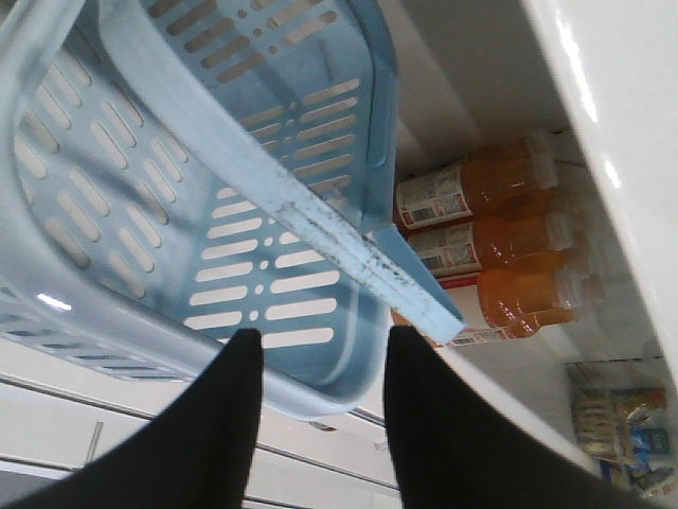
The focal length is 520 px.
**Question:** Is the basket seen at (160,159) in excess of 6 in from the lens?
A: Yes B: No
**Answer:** A

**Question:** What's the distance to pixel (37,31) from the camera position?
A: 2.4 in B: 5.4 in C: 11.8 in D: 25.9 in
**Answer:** B

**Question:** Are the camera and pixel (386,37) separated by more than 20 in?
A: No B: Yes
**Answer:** A

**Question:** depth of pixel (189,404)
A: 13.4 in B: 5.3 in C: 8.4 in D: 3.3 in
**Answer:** D

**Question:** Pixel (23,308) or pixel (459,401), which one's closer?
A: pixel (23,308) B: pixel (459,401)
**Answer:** B

